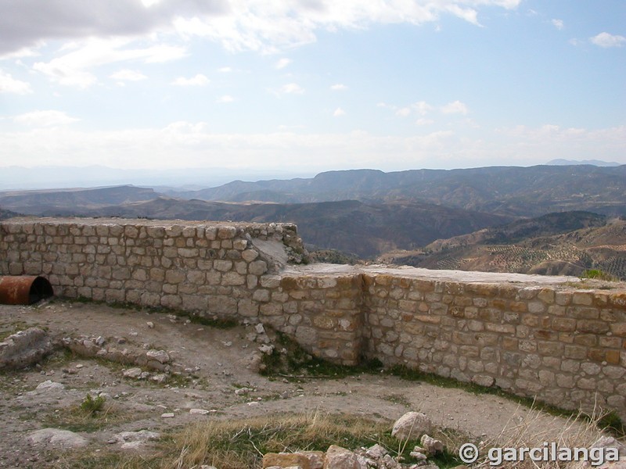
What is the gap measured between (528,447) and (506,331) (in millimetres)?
2489

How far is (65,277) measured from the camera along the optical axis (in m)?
8.52

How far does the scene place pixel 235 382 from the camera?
20.6 ft

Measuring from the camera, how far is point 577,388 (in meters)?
5.96

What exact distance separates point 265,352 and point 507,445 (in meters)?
3.70

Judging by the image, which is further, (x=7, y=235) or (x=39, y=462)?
(x=7, y=235)

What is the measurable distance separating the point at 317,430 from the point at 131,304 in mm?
5012

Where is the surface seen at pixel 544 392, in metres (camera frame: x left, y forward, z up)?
(-2.98, 6.14, -2.04)

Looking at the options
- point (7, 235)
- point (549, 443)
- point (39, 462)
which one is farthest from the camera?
point (7, 235)

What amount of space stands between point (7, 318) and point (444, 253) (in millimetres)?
35781

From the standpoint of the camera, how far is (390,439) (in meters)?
4.39

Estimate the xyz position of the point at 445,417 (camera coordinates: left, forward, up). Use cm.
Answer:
(-156, 561, -216)

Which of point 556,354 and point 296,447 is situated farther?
point 556,354

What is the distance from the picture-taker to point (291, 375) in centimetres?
677

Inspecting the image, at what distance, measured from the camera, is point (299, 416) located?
4879 millimetres

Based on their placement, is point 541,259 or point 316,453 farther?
point 541,259

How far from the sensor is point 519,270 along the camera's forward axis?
26.5m

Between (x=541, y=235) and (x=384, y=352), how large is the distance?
39.8 m

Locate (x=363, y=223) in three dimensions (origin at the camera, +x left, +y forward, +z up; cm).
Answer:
(-789, 7444, 177)

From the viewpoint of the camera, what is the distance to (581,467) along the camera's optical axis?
363 centimetres

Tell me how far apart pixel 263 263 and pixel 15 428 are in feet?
13.1

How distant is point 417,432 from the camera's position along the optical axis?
14.8 ft

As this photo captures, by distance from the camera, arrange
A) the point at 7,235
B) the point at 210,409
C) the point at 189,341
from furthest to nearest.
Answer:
1. the point at 7,235
2. the point at 189,341
3. the point at 210,409
